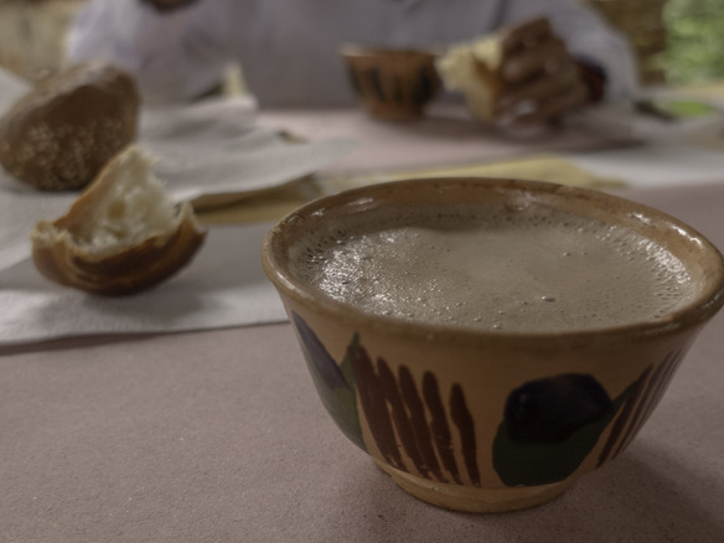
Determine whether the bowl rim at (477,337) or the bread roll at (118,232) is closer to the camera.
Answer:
bowl rim
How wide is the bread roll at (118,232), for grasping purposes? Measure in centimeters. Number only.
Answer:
7.3
